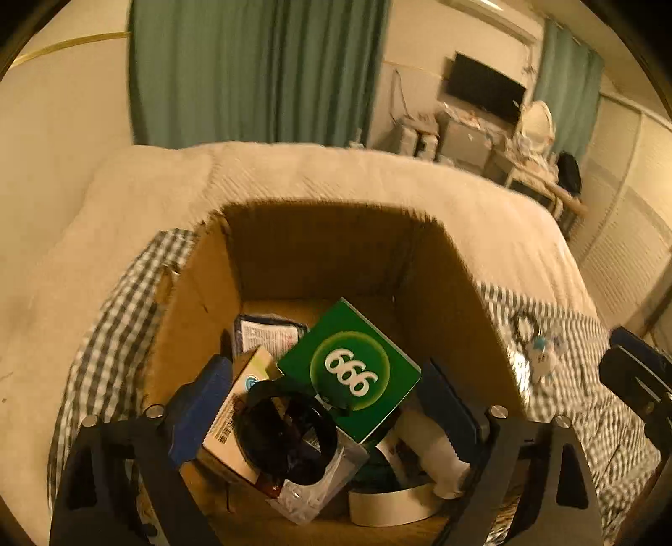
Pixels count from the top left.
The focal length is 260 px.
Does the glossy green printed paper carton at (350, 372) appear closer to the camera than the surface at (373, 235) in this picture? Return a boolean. true
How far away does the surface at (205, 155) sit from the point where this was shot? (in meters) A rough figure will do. 0.47 meters
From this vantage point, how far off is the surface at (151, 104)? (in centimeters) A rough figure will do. 55 centimeters
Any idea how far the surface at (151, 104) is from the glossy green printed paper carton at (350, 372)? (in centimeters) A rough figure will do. 98 centimeters
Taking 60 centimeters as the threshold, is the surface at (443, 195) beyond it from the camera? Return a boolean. false
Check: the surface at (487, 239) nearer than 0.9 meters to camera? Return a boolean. true
